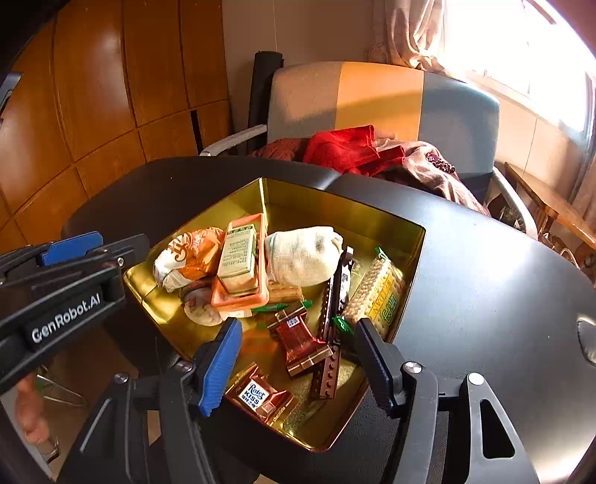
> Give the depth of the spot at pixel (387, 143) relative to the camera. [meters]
0.731 m
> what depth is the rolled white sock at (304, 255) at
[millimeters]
200 mm
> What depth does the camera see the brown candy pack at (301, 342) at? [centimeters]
18.4 cm
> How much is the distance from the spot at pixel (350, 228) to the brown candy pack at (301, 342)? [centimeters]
19.8 cm
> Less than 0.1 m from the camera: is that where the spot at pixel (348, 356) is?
no
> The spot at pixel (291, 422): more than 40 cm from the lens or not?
no
